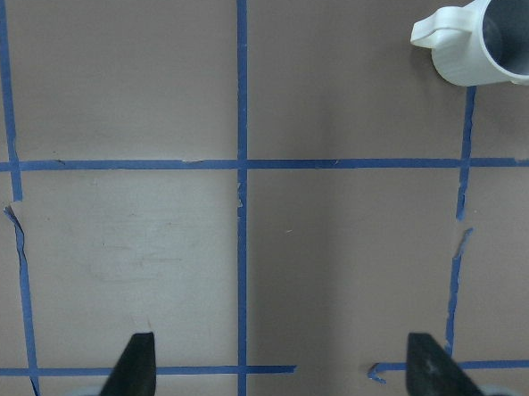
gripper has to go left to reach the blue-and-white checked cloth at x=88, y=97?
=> No blue-and-white checked cloth in view, so I can't say.
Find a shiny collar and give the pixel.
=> I'd need a view that shows the shiny collar, and this one doesn't.
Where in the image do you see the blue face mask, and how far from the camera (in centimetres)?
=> No blue face mask in view, so I can't say.
cup visible?
=> Yes.
